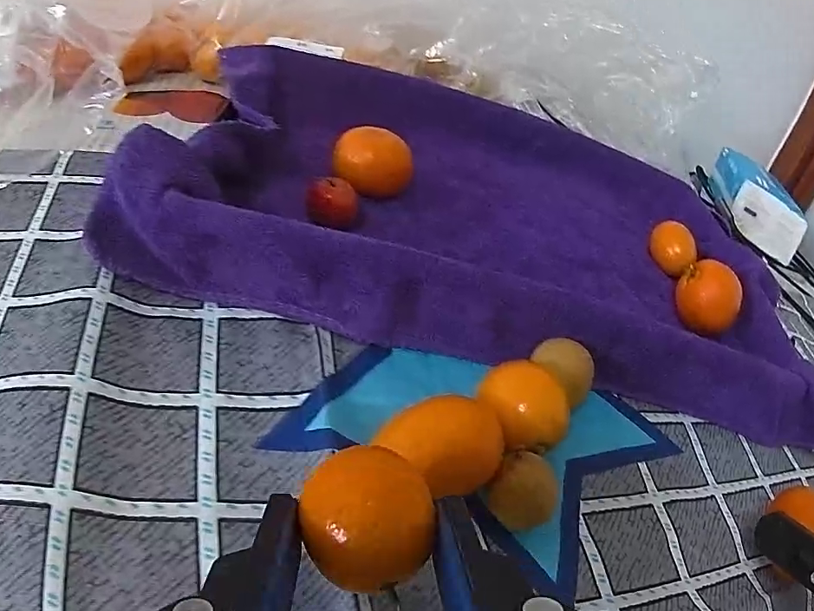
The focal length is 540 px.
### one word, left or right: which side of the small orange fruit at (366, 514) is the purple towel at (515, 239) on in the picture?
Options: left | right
right

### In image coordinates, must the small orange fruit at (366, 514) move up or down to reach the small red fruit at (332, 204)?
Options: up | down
up

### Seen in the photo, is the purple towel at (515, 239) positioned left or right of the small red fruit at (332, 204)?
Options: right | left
right

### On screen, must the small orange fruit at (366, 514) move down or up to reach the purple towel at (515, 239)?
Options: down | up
up

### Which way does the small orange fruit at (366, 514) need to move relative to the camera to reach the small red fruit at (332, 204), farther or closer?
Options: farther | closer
farther

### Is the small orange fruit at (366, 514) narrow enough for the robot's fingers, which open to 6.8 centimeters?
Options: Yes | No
Yes

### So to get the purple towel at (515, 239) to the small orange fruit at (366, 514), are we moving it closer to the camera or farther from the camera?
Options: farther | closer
closer

